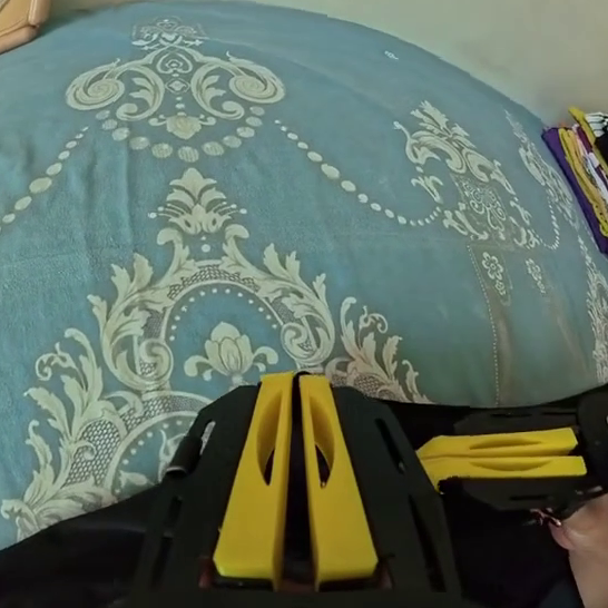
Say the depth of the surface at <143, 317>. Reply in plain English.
The distance between the camera and the surface at <143, 317> comes out to 20.2 centimeters.
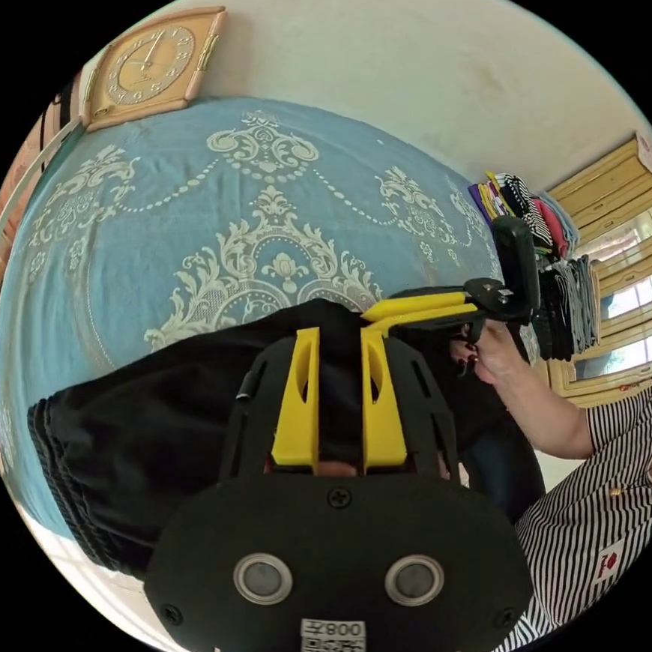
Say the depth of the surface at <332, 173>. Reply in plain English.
The distance between the camera and the surface at <332, 173> comes out to 39.1 centimeters.
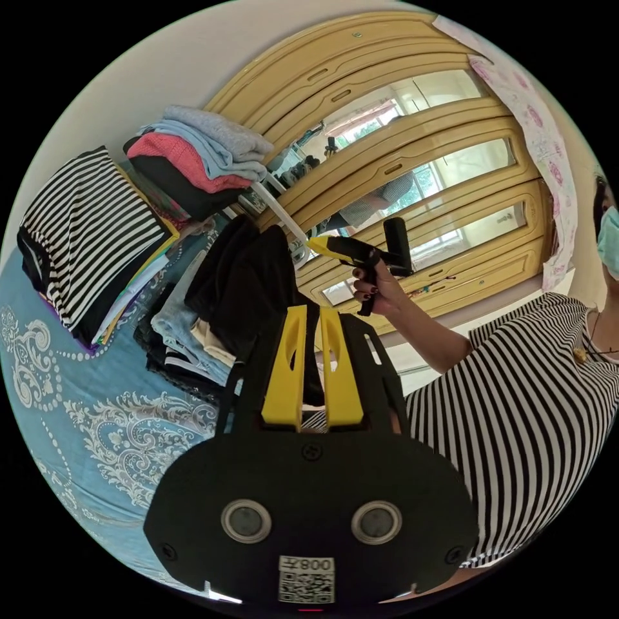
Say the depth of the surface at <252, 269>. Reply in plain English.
The distance between the camera and the surface at <252, 269> comes out to 25.4 centimeters.
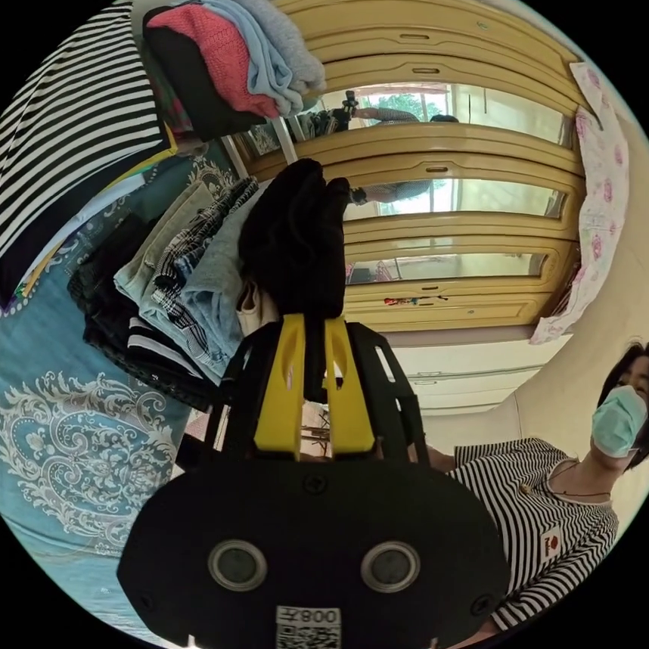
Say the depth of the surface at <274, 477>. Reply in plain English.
The distance between the camera and the surface at <274, 477> comes out to 4.7 centimeters.
